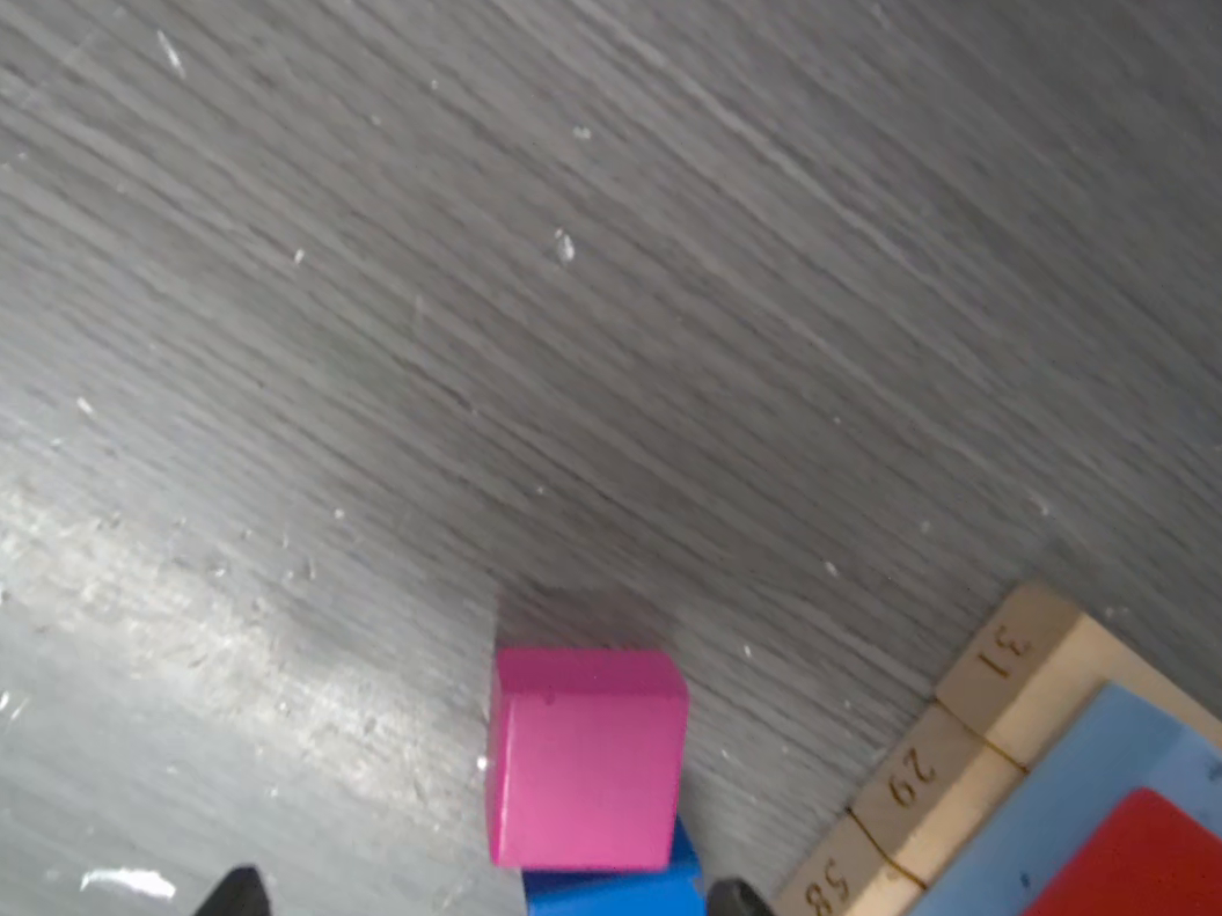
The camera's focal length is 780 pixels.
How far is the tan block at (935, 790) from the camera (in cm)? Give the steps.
Physical span ~ 2.4 cm
Edges: (884, 853), (979, 738)
Span in the image = sqrt((979 - 884)**2 + (853 - 738)**2) = 149 px
Distance from the camera = focal length * physical span / span in the image = 780 * 2.4 / 149 = 12.6 cm
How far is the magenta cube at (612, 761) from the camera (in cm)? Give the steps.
Physical span ~ 3.0 cm
Edges: (489, 756), (681, 764)
Span in the image = sqrt((681 - 489)**2 + (764 - 756)**2) = 192 px
Distance from the camera = focal length * physical span / span in the image = 780 * 3.0 / 192 = 12.2 cm
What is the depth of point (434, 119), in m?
0.110
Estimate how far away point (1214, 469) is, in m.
0.129
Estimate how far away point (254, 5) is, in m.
0.105
